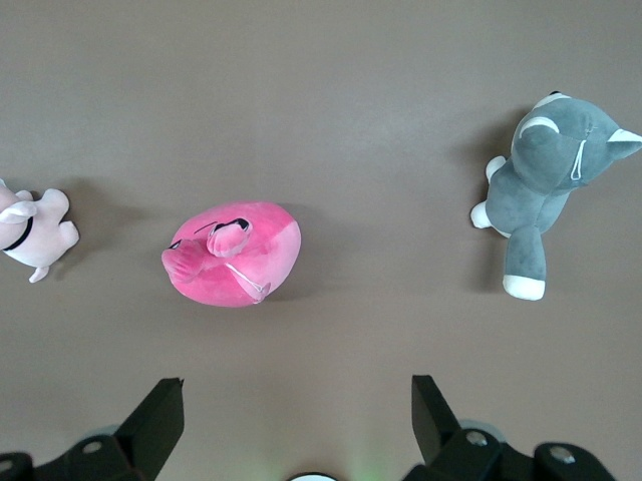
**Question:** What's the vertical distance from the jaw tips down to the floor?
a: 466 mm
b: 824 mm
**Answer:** a

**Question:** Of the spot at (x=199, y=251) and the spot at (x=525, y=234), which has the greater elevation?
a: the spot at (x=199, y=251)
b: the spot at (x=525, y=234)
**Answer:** a

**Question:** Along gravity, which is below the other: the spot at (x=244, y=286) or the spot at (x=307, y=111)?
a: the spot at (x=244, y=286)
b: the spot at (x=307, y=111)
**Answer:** b

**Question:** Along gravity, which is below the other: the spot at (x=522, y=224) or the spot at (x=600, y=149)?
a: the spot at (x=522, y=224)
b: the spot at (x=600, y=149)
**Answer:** a

